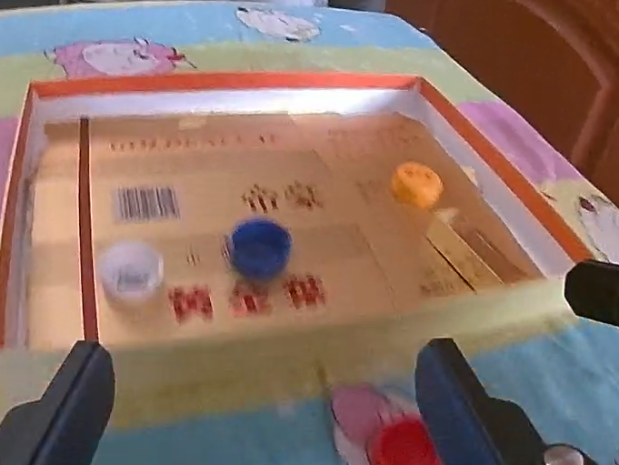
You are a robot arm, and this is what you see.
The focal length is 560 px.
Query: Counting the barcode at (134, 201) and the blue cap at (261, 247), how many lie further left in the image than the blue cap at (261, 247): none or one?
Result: one
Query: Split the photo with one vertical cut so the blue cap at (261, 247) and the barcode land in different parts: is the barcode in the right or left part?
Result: left
